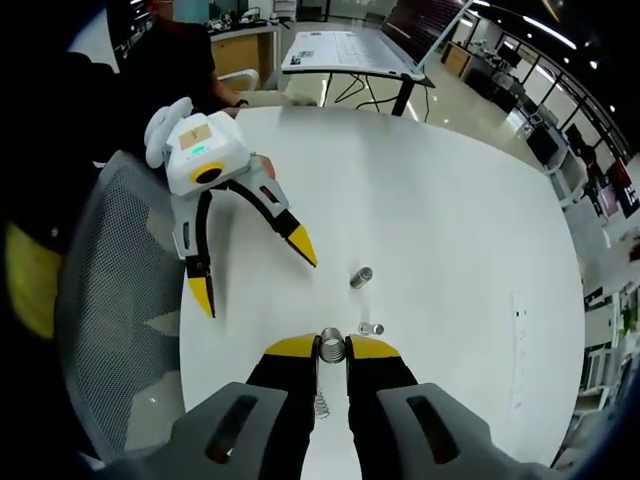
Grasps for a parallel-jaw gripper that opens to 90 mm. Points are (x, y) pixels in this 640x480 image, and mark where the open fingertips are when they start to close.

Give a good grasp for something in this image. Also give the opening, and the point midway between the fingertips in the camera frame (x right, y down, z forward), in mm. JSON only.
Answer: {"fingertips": [[349, 268], [370, 290]], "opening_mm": 37, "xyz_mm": [39, 42, 251]}

